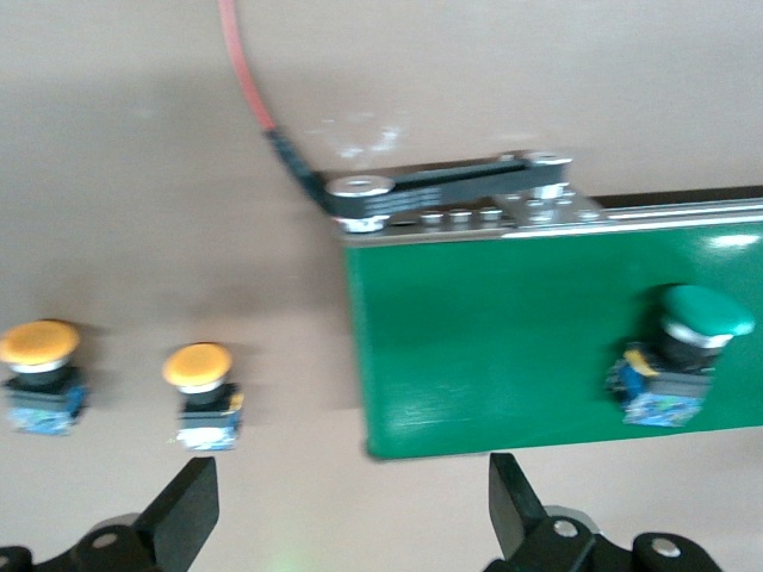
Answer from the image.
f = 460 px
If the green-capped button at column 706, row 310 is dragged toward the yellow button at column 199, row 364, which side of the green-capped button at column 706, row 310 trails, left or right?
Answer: right
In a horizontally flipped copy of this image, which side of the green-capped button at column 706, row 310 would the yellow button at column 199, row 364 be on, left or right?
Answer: right
